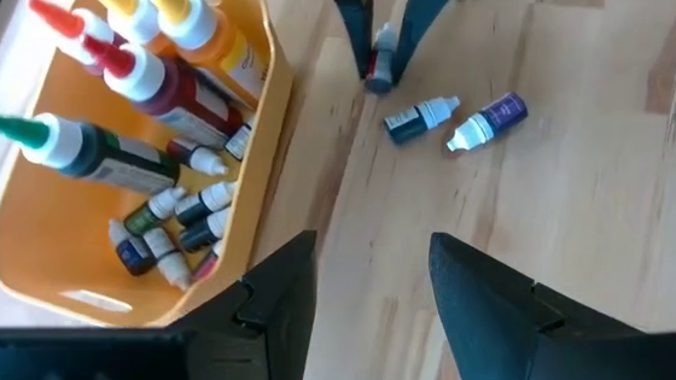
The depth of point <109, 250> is 286 mm.
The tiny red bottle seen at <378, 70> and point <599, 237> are 162 mm apart.
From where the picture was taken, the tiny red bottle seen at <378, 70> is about 247 mm away.
